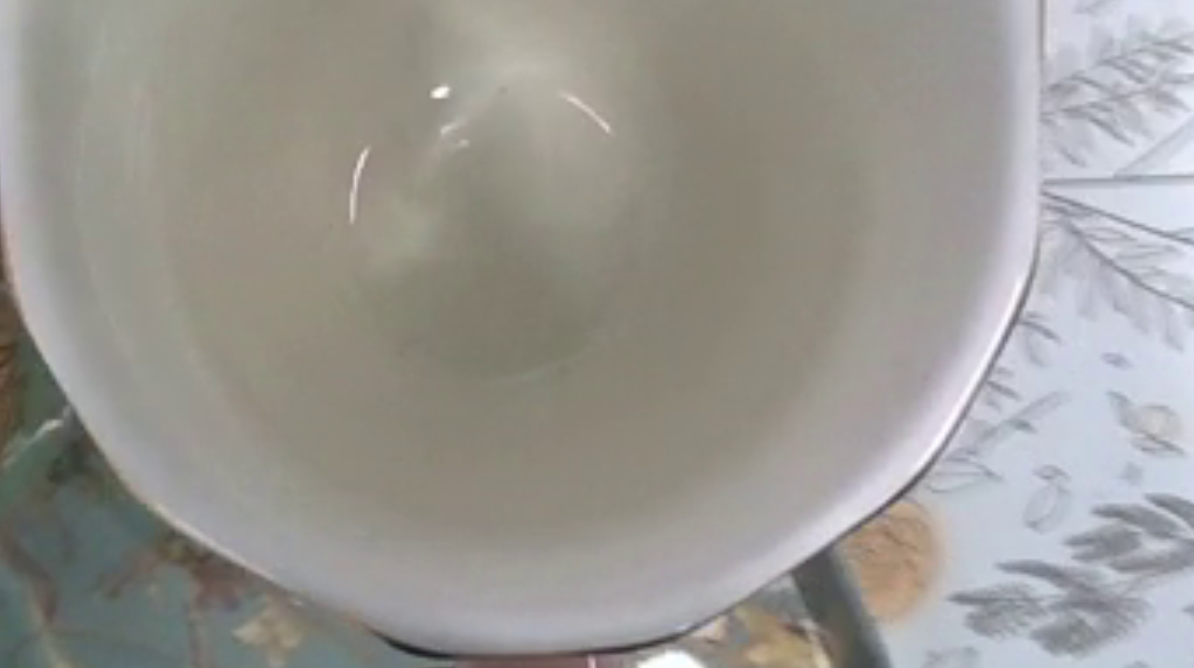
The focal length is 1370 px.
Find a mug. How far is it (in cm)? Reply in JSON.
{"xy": [519, 50], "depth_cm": 13.3}
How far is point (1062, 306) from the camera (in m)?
0.234
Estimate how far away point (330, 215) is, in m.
0.132
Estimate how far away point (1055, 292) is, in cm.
23.3
